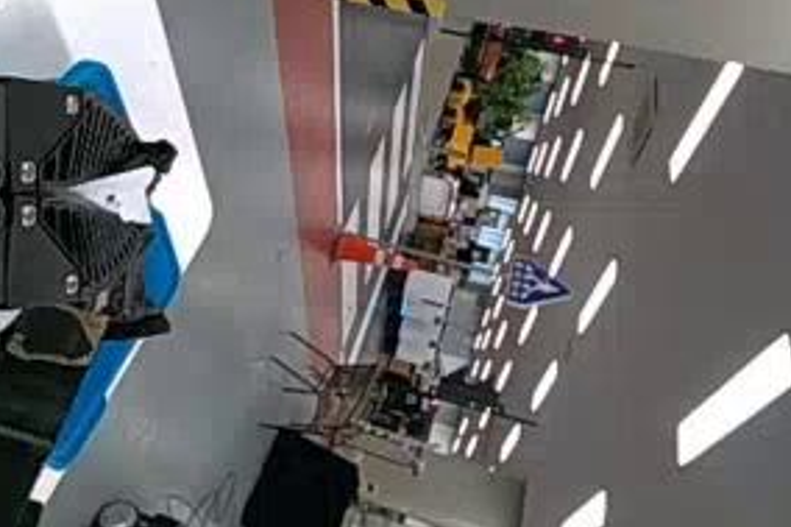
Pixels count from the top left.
**Question:** Tell me the width of the leafy green plant at 505,93 in the real world. (Unit: m) No need to be exact. Answer in JSON.
**Answer:** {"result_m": 0.8}

**Question:** Actual length of the leafy green plant at 505,93, please. (Unit: m) No need to be exact. Answer in JSON.
**Answer:** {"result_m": 1.4}

